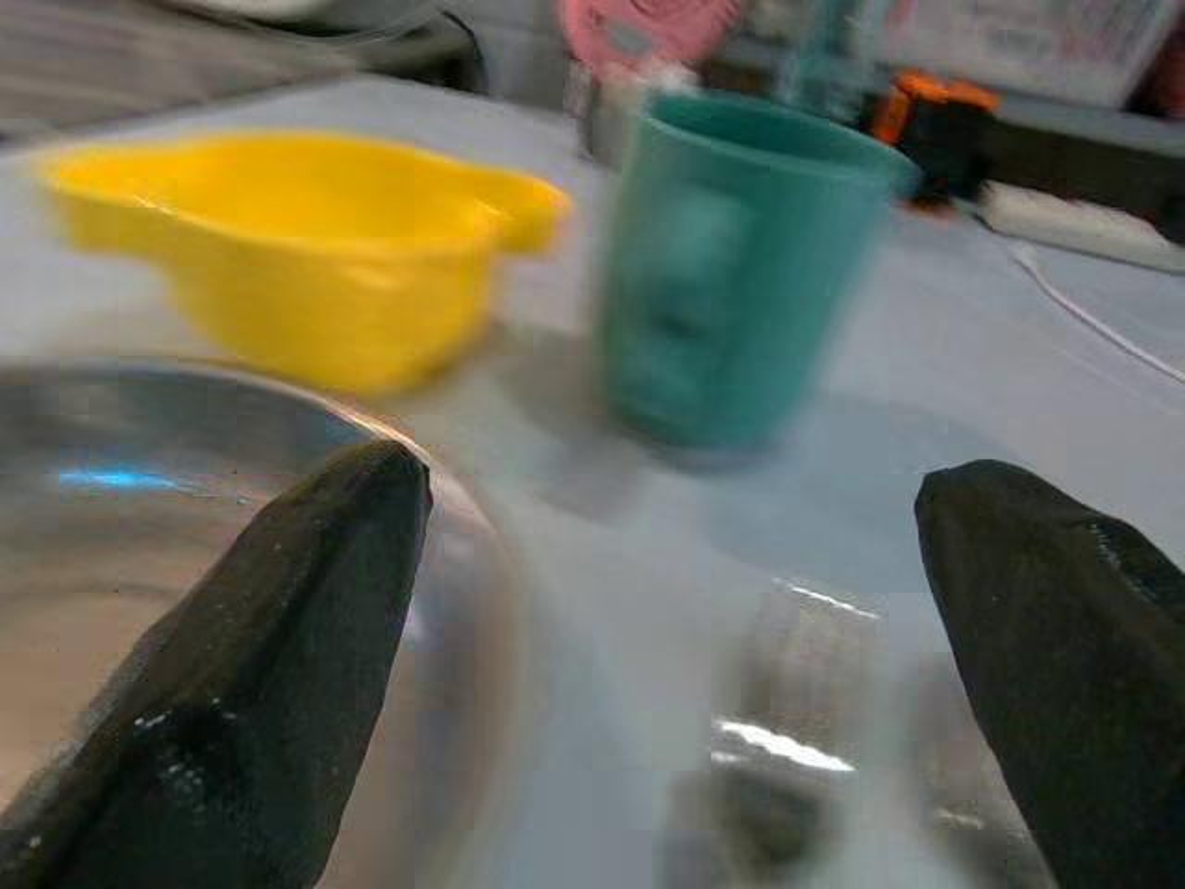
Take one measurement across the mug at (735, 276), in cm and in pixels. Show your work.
True size ≈ 6.7 cm
Edge pixels: (614, 219), (834, 323)
Size in the image = √((834 − 614)² + (323 − 219)²) = 243 px
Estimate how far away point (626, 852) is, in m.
0.127
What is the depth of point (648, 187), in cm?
19.2
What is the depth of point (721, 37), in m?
0.588
